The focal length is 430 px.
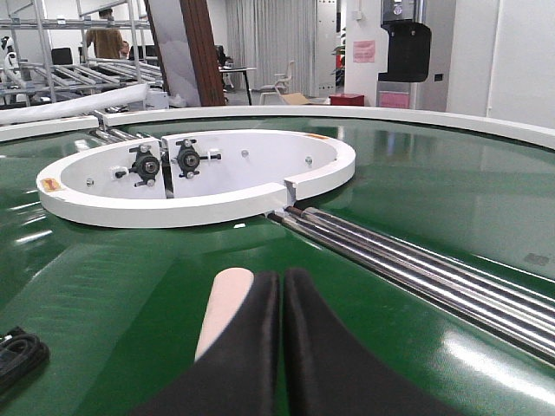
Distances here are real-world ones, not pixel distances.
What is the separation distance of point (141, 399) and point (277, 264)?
23.6 cm

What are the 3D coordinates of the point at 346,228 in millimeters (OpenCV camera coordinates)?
(99, 52, 632)

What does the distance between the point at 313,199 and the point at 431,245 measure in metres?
0.243

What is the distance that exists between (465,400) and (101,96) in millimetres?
1900

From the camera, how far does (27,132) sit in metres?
1.346

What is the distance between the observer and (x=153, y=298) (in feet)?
1.529

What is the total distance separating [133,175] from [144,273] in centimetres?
58.1

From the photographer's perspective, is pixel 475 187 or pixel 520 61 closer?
pixel 475 187

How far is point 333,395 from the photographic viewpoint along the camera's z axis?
0.206ft

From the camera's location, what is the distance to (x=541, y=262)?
20.42 inches

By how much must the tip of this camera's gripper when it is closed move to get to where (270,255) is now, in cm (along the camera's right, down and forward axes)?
(-1.1, 5.0, 43.5)

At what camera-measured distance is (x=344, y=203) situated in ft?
2.409

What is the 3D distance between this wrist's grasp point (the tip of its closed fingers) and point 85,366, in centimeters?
32.3

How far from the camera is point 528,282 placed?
0.475 meters

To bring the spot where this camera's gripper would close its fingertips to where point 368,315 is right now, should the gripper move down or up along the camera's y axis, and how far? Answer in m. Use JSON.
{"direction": "down", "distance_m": 0.092}

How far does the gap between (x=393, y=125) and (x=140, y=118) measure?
89.7 centimetres

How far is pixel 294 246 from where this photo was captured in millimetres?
578

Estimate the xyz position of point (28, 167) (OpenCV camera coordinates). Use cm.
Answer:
(-59.2, -6.1, 101.7)

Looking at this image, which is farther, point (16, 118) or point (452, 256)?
point (16, 118)

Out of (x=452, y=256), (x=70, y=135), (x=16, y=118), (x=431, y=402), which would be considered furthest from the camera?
(x=16, y=118)

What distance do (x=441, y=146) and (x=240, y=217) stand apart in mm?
685

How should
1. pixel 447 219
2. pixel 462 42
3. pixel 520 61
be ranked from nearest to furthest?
1. pixel 447 219
2. pixel 520 61
3. pixel 462 42

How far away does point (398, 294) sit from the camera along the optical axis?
0.461 meters

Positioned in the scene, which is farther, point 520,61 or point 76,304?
point 520,61

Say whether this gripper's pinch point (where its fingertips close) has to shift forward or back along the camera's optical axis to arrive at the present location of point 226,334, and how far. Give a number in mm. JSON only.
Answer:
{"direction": "back", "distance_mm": 38}

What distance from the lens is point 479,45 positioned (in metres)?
3.226

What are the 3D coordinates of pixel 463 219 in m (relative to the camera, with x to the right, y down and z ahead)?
(0.277, 0.040, 0.649)
